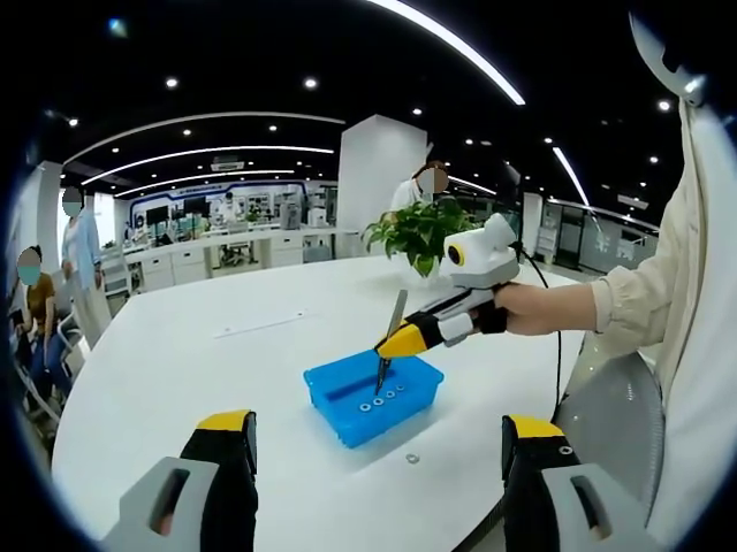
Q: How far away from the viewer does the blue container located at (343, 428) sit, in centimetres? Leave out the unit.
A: 23.5
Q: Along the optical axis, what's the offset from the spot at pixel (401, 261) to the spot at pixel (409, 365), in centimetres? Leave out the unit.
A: -91.3
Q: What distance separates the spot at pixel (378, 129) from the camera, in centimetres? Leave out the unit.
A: 273.0
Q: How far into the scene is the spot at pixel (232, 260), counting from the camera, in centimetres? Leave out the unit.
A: 424.9
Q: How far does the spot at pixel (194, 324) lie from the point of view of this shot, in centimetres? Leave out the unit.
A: 50.1
